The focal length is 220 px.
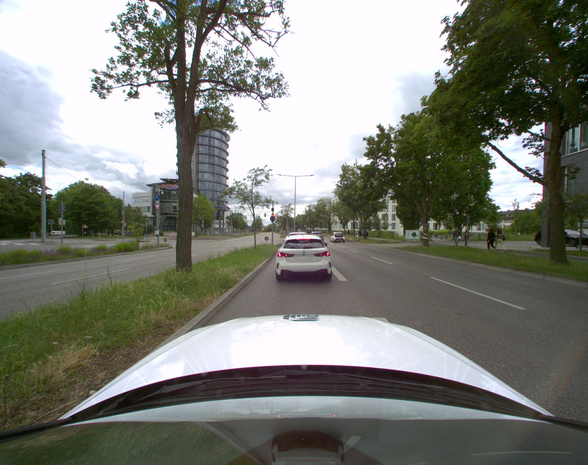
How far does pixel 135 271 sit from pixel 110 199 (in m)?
59.5

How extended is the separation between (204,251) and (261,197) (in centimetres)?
817

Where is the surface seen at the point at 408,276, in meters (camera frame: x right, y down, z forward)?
(3.70, 1.50, 7.38)

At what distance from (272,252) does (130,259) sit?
8898 mm

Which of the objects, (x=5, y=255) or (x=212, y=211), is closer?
(x=5, y=255)

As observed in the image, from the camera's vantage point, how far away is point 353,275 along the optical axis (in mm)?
7772

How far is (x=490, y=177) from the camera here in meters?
29.2

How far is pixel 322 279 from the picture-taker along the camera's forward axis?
6.63m

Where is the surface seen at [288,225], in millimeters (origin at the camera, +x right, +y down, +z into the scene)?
(-2597, -1419, 58321)

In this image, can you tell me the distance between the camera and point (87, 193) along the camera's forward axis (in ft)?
158

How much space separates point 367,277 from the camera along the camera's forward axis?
7345 mm

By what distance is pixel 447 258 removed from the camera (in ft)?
36.0

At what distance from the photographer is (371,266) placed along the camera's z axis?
31.5 ft

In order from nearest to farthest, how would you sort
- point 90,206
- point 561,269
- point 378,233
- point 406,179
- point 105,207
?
point 561,269, point 406,179, point 378,233, point 90,206, point 105,207

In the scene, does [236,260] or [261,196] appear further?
[261,196]

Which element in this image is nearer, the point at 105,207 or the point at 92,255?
the point at 92,255

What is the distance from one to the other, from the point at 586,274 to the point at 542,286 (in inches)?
61.2

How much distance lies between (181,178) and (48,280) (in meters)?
6.14

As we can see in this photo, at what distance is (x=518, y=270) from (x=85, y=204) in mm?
65668

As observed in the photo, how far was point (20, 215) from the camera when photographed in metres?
48.0

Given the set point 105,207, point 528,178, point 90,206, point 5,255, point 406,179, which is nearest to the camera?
point 528,178

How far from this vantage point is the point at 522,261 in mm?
8432

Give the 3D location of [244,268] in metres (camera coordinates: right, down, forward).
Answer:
(-1.99, 1.39, 8.18)
